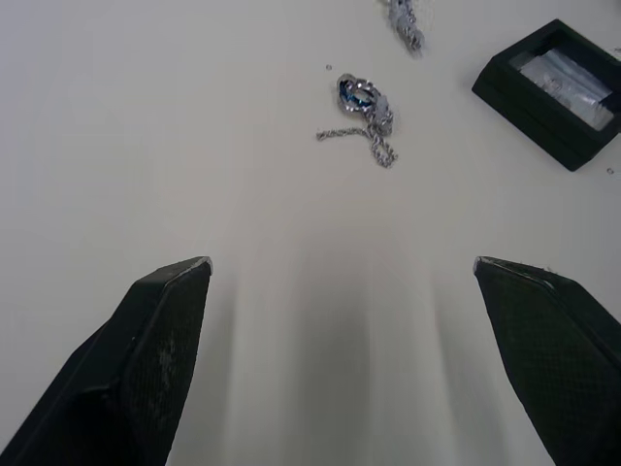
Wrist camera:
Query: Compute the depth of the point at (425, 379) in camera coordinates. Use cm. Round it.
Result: ~13 cm
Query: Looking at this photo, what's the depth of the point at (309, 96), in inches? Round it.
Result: ~8 in
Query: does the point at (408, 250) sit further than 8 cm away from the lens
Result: Yep
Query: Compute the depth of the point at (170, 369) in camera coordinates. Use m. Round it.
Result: ~0.07 m
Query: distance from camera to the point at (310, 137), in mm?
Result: ~178 mm
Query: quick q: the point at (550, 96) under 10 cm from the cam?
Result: Nope
